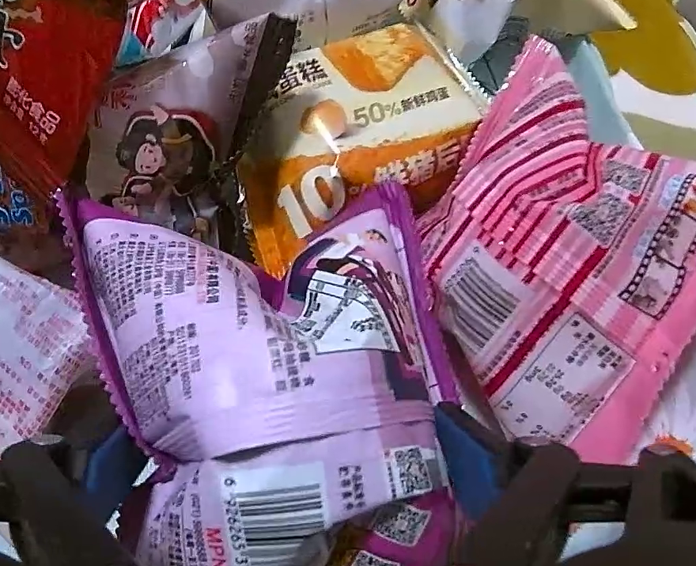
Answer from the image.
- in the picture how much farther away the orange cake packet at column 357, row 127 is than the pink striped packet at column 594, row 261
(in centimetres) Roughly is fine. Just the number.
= 4
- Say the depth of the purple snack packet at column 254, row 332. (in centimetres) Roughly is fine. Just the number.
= 13
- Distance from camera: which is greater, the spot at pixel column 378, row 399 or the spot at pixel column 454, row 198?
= spot at pixel column 454, row 198
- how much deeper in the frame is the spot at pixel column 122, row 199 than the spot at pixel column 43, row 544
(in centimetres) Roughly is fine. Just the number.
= 10
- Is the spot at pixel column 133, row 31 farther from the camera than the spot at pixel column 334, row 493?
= yes
